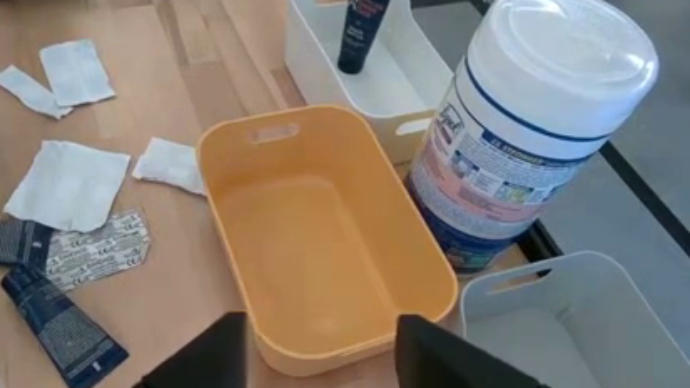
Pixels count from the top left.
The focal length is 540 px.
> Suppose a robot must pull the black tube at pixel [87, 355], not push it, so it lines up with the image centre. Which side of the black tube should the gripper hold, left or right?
Right
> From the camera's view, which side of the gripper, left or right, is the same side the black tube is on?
Left
